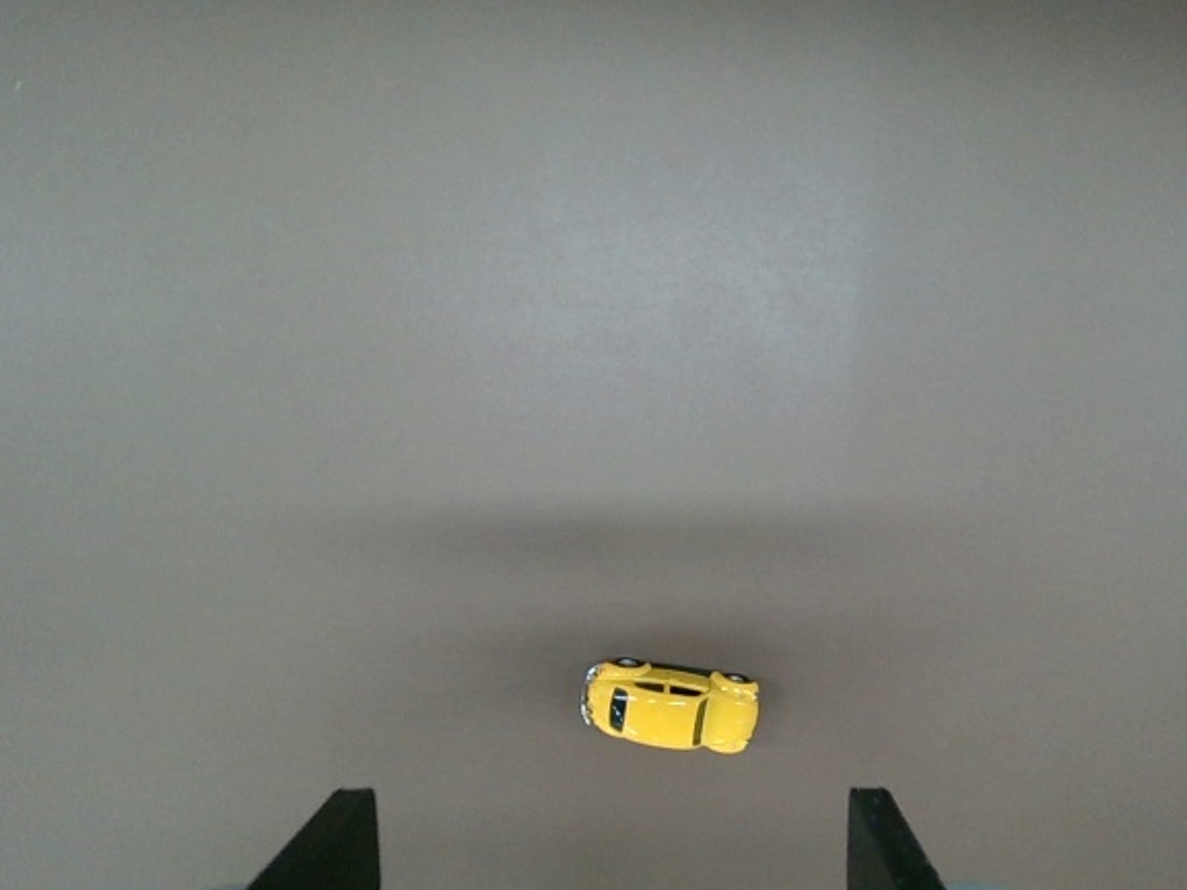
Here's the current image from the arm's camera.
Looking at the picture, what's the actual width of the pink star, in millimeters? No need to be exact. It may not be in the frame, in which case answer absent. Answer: absent
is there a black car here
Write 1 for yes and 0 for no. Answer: 0
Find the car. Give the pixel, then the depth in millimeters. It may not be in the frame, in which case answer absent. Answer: column 670, row 707, 472 mm
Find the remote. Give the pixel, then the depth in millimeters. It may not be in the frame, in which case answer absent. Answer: absent
